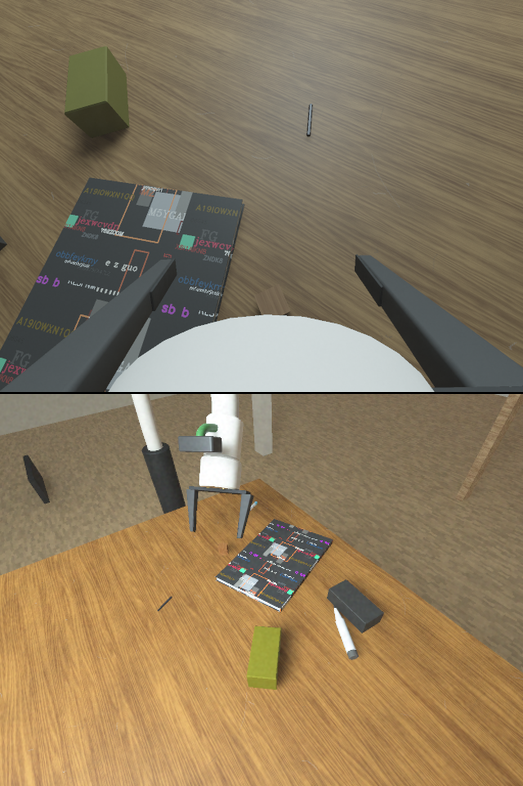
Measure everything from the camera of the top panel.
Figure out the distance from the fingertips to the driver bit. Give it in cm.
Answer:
Approx. 16.2 centimeters.
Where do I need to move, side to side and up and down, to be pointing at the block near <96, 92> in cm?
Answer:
Left: 16.0 centimeters and up: 10.9 centimeters.
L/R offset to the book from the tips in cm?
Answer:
Left: 11.6 centimeters.
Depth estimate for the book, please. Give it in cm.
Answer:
Approx. 20.9 centimeters.
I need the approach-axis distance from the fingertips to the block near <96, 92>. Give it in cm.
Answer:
Approx. 13.4 centimeters.
